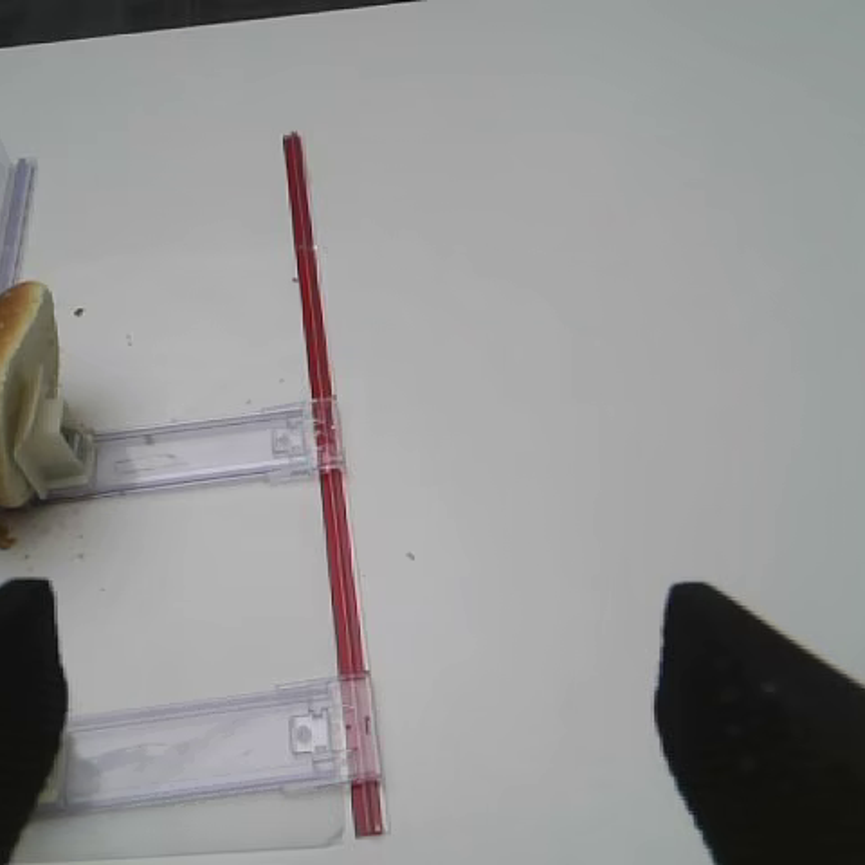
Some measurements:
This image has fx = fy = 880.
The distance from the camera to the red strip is 376 millimeters.
